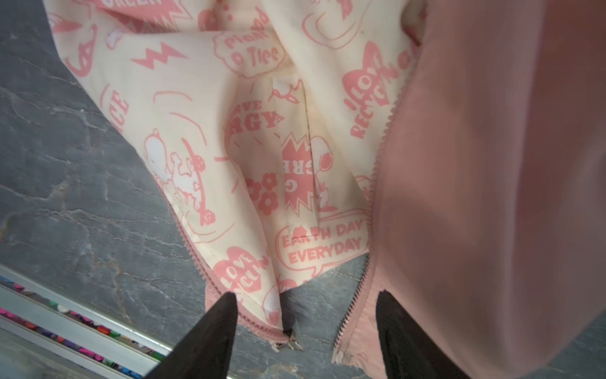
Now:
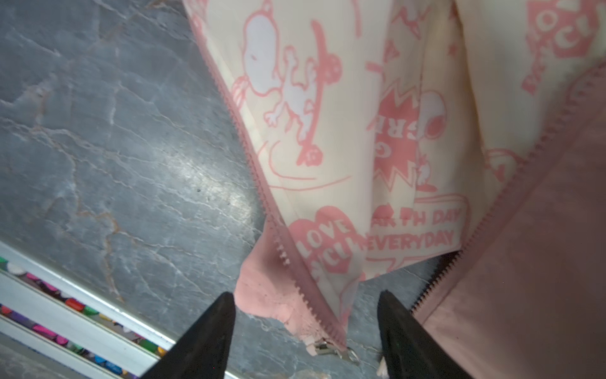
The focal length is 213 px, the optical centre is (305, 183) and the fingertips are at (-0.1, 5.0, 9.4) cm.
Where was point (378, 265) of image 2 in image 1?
[304, 274]
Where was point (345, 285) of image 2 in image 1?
[263, 298]
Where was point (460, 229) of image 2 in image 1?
[366, 235]
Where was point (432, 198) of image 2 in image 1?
[334, 215]
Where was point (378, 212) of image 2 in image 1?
[295, 233]
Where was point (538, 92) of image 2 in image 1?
[367, 134]
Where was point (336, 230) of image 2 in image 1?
[244, 262]
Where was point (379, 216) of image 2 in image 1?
[297, 236]
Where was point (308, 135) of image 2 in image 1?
[201, 204]
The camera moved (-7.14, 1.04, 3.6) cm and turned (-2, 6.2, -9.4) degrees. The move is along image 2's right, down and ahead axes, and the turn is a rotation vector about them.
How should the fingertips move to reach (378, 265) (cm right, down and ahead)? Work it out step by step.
Match in image 1: (304, 274)
Lens distortion: small
Without the rotation = (304, 274) rotated by (2, -6.2, 9.4) degrees = (267, 263)
Parallax in x = 267 − 378 = -111 px
Pixels from centre = 267 − 305 = -38 px
Depth = (focal length × move right − pixels from centre × move ahead) / parallax = (213 × (-7.14) − (-38) × 3.6) / (-111) = (-1520.82 − (-136.8)) / (-111) = -1384.02 / (-111) = 12.5 cm
Right of the camera ≈ 4.2 cm
Down from the camera ≈ 4.5 cm
From the fingertips = (right, down, depth) − fingertips = (4.2, 4.5, 12.5) − (-0.1, 5.0, 9.4) = (4.3, -0.5, 3.1) cm
If I closed now, would that point be between the fingertips? no
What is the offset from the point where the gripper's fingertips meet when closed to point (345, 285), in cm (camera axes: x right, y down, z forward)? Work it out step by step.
Match in image 1: (263, 298)
Lens distortion: small
Without the rotation = (263, 298) rotated by (2, -6.2, 9.4) degrees = (221, 282)
Parallax in x = 221 − 345 = -124 px
Pixels from centre = 221 − 305 = -84 px
Depth = (focal length × move right − pixels from centre × move ahead) / parallax = (213 × (-7.14) − (-84) × 3.6) / (-124) = (-1520.82 − (-302.4)) / (-124) = -1218.42 / (-124) = 9.8 cm
Right of the camera ≈ 1.8 cm
Down from the camera ≈ 4.5 cm
From the fingertips = (right, down, depth) − fingertips = (1.8, 4.5, 9.8) − (-0.1, 5.0, 9.4) = (1.9, -0.5, 0.4) cm
If I closed now, would that point be between the fingertips? maybe
